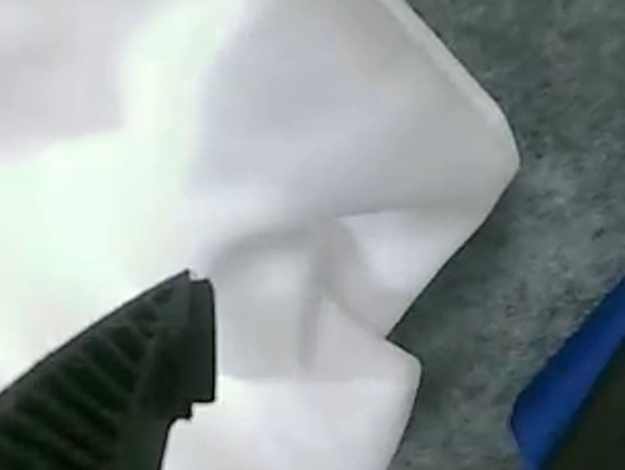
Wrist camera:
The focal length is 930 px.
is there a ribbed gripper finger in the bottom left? yes, there is
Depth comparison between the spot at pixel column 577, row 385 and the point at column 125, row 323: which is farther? the spot at pixel column 577, row 385
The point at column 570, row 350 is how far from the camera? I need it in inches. 8.5 inches
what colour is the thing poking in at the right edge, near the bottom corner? it's blue, with a dark part beside it.
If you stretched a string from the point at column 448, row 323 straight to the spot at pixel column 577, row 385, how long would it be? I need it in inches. 1.2 inches
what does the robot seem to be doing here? handling or folding some cloth
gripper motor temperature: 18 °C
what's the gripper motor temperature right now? 18 °c
